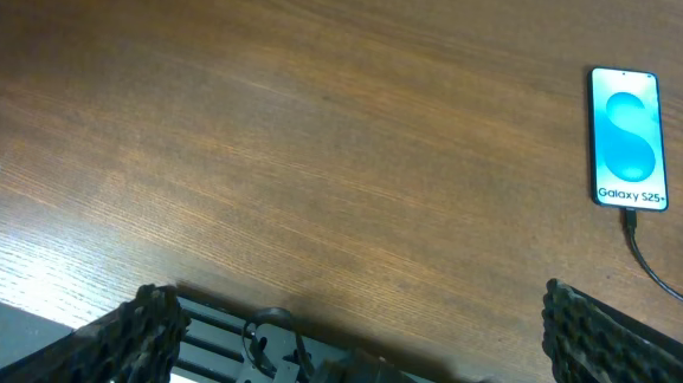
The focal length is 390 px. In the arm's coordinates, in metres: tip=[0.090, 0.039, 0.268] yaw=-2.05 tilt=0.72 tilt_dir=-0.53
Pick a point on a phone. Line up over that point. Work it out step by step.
Phone: at (630, 187)
Going straight down, the gripper lands at: (351, 282)
Offset right in the picture: about 0.288 m
Offset up in the picture: about 0.097 m
Picture right, in the arm's axes = (cos(yaw), sin(yaw)) = (cos(-2.05), sin(-2.05)) = (-0.461, -0.887)
Picture up, in the arm's axes = (-sin(yaw), cos(yaw)) = (0.887, -0.461)
Move = offset right * picture right + offset up * picture up = 0.288 * (-0.461, -0.887) + 0.097 * (0.887, -0.461) = (-0.047, -0.300) m
Target = tip + move = (0.090, 0.039) + (-0.047, -0.300) = (0.043, -0.261) m
Distance to move = sqrt((-0.047)^2 + (-0.300)^2) = 0.304 m
Already lined up (within 0.02 m)? 0.304 >= 0.02, so no
